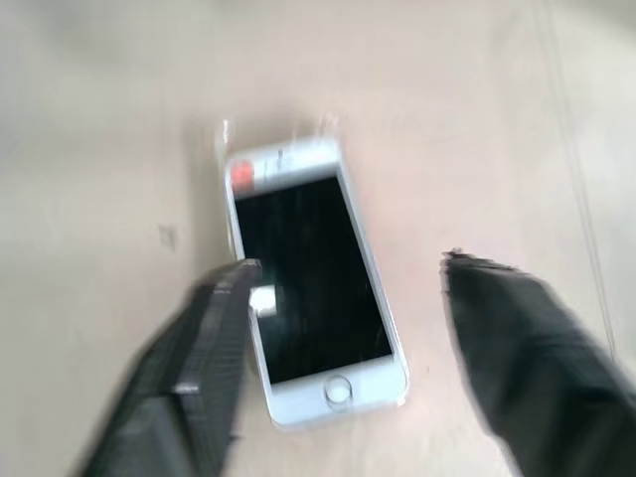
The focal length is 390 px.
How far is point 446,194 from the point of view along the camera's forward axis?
194 mm

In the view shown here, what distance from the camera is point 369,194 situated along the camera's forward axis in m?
0.191

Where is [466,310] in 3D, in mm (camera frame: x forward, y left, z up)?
(90, -36, -17)

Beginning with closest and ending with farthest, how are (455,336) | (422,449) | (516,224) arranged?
1. (455,336)
2. (422,449)
3. (516,224)

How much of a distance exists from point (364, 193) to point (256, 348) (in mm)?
88

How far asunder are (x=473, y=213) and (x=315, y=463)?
134 millimetres

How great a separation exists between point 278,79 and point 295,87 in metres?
0.011

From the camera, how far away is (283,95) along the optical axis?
206mm

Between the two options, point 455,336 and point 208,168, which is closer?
point 455,336

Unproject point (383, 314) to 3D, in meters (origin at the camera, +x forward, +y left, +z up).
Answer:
(0.165, -0.030, -0.032)

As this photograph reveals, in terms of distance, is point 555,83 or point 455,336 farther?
point 555,83

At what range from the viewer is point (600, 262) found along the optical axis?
0.620 feet

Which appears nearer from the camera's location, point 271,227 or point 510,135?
point 271,227

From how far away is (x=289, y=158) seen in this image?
184mm

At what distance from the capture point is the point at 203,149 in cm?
19.6

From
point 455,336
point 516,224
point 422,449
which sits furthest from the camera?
point 516,224

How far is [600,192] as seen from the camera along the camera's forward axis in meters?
0.200

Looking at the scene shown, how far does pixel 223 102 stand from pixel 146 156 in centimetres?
4.8

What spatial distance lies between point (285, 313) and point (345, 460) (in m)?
0.064

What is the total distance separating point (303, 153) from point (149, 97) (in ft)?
0.291

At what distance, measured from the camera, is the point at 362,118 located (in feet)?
0.667

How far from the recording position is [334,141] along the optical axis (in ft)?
0.631

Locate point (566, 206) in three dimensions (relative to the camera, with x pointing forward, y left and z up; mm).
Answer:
(196, -128, 16)
